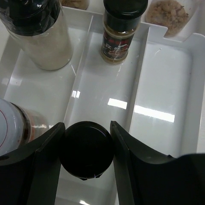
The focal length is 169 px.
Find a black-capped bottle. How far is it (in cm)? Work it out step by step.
Position in the image: (86, 156)
Opposite edges: (75, 176), (98, 124)
Size in pixels = sqrt((98 - 75)^2 + (176 - 124)^2) = 57 px
Real size: about 4.1 cm
Depth = focal length * real size / size in pixels = 169 * 4.1 / 57 = 12.2 cm
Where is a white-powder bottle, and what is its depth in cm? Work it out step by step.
Position in the image: (39, 38)
Opposite edges: (15, 41), (62, 9)
Size in pixels = sqrt((62 - 15)^2 + (41 - 9)^2) = 57 px
Real size: about 6.0 cm
Depth = focal length * real size / size in pixels = 169 * 6.0 / 57 = 17.8 cm
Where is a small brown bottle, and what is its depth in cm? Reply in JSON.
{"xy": [118, 36], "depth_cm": 18.0}
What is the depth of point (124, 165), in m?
0.08
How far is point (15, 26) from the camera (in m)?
0.15
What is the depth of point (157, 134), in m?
0.23
